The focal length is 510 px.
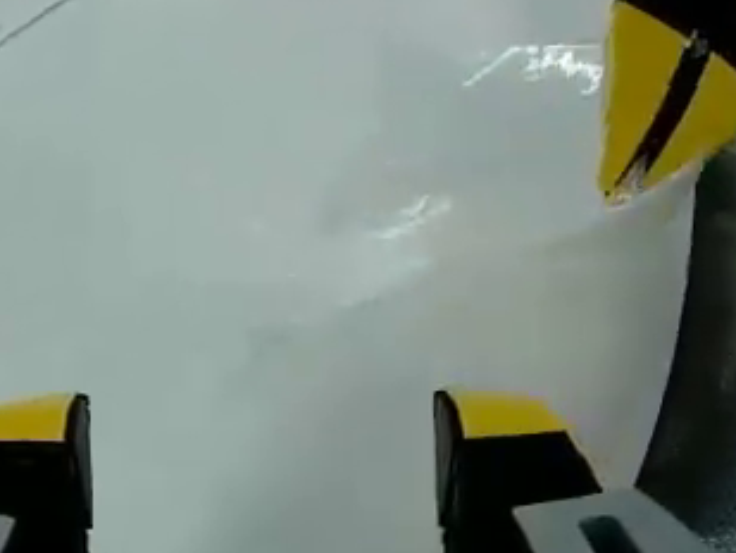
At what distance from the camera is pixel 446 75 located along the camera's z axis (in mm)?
298

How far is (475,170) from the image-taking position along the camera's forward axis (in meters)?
0.254

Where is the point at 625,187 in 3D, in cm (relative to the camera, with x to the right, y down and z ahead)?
(7.5, -2.1, 13.1)

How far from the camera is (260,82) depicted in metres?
0.301

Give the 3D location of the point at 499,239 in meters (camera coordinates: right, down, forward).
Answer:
(0.062, -0.015, 0.232)

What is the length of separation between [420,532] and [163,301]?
14.7 cm

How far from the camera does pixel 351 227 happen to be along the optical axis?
0.776 feet

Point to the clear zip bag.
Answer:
(494, 139)

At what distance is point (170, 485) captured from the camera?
0.171 m

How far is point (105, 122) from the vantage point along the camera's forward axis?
0.931 feet

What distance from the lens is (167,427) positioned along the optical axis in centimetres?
18.4

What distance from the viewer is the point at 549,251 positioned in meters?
0.227

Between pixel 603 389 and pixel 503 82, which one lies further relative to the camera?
pixel 503 82

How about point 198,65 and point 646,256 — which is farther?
point 198,65

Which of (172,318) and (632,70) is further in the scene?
(172,318)

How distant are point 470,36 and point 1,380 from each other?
35.5 cm

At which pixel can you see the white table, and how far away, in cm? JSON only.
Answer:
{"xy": [148, 91], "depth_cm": 30.0}

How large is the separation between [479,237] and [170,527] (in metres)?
0.179

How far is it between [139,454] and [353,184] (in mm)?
161
